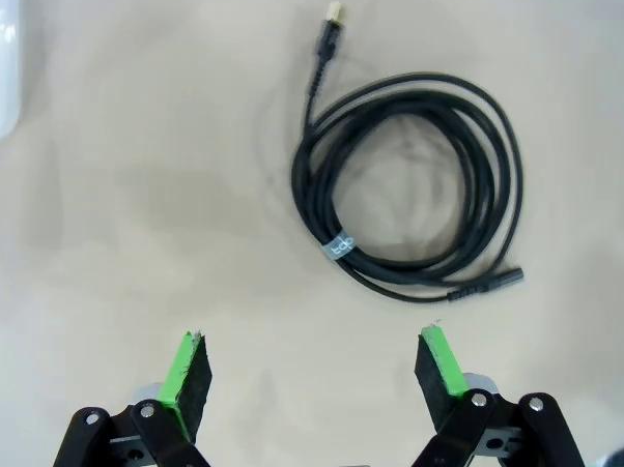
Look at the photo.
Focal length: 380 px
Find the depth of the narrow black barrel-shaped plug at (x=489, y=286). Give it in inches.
9.1 in

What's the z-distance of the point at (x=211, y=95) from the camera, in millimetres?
216 mm

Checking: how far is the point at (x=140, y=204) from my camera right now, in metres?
0.225 m

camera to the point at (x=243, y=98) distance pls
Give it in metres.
0.217 m

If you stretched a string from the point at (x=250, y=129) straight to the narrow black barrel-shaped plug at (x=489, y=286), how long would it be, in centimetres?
18.6 cm

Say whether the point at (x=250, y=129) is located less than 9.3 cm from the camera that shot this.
no

